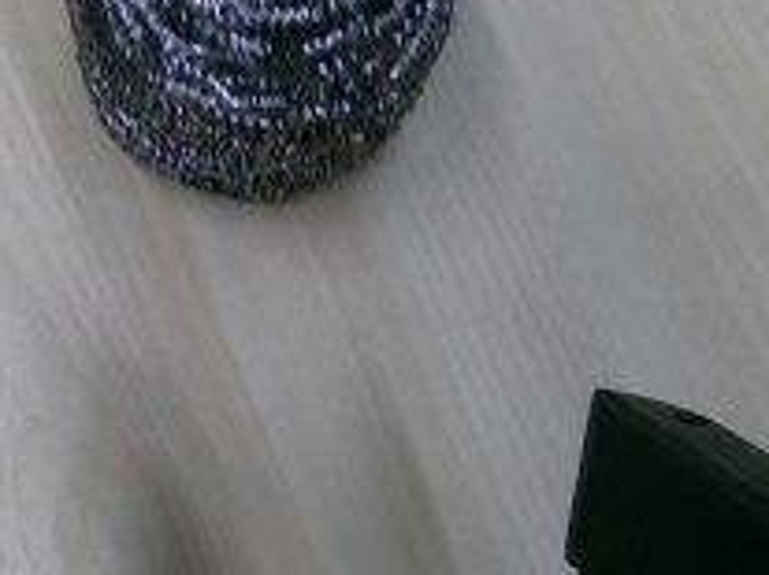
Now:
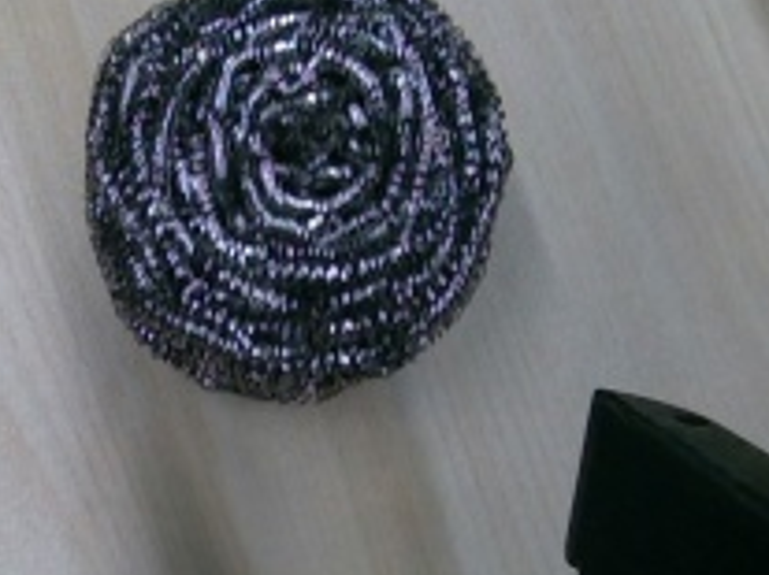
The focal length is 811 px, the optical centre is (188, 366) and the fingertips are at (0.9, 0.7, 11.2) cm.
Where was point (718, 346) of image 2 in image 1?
[682, 137]
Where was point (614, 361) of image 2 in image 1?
[582, 157]
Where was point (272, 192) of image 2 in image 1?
out of view
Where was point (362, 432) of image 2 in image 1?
[340, 233]
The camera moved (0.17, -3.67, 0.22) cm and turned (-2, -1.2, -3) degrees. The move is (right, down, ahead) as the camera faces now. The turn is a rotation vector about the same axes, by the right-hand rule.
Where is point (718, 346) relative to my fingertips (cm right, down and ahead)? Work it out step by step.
In image 1: (682, 137)
Lens distortion: small
Corrected for the turn = (682, 137) rotated by (2, 1.2, 3) degrees = (723, 130)
Shift in y = 130 − 346 = -216 px
Pixels from centre = 130 − 366 = -236 px
Depth = (focal length × move down − pixels from centre × move ahead) / shift = (811 × (-3.67) − (-236) × 0.22) / (-216) = (-2976.37 − (-51.92)) / (-216) = -2924.45 / (-216) = 13.5 cm
Right of the camera = (x − centre x) × depth / focal length = (718 − 188) × 13.5 / 811 = 8.8 cm
Down from the camera = (y − centre y) × depth / focal length = (346 − 366) × 13.5 / 811 = -0.3 cm
Offset = (right, down, depth) − fingertips = (8.8, -0.3, 13.5) − (0.9, 0.7, 11.2) = (7.9, -1.0, 2.3) cm
Between the fingers? no
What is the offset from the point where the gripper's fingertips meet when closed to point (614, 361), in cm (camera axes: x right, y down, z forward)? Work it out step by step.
In image 1: (582, 157)
Lens distortion: small
Corrected for the turn = (582, 157) rotated by (2, 1.2, 3) degrees = (618, 146)
Shift in y = 146 − 361 = -215 px
Pixels from centre = 146 − 366 = -220 px
Depth = (focal length × move down − pixels from centre × move ahead) / shift = (811 × (-3.67) − (-220) × 0.22) / (-215) = (-2976.37 − (-48.4)) / (-215) = -2927.97 / (-215) = 13.6 cm
Right of the camera = (x − centre x) × depth / focal length = (614 − 188) × 13.6 / 811 = 7.1 cm
Down from the camera = (y − centre y) × depth / focal length = (361 − 366) × 13.6 / 811 = -0.1 cm
Offset = (right, down, depth) − fingertips = (7.1, -0.1, 13.6) − (0.9, 0.7, 11.2) = (6.2, -0.8, 2.4) cm
Between the fingers? no
